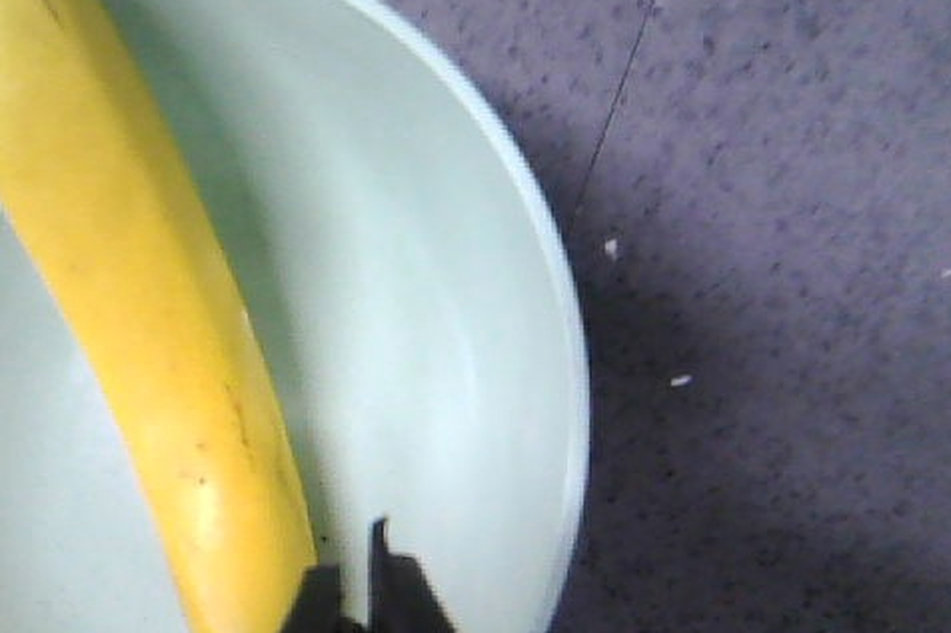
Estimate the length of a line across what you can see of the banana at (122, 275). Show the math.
Real size ~ 3.9 cm
Edges: (58, 306), (213, 232)
Apparent size = sqrt((213 - 58)**2 + (306 - 232)**2) = 172 px
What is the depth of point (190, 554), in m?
0.232
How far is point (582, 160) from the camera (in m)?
0.280
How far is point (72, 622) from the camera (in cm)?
25.8
